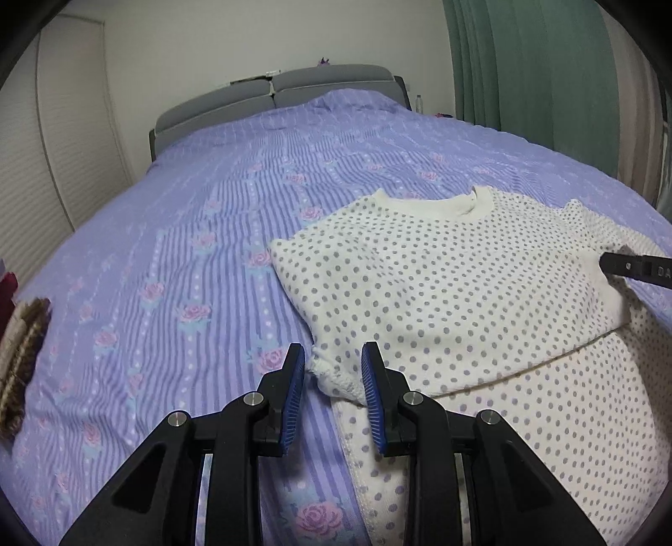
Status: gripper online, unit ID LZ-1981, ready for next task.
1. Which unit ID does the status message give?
LZ-1981
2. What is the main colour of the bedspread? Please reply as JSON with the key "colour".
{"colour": "purple"}
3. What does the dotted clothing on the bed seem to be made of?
Soft knit fabric
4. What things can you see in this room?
There is a bed with a headboard and bedspread, some dotted clothing, curtains, a wardrobe-like panel and black gripper jaws.
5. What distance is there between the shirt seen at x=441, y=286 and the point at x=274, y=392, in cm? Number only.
11.0
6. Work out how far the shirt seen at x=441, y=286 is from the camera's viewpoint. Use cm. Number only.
14.2
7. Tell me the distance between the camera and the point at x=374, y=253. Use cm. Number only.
16.7
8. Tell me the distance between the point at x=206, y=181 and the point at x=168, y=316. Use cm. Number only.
32.3
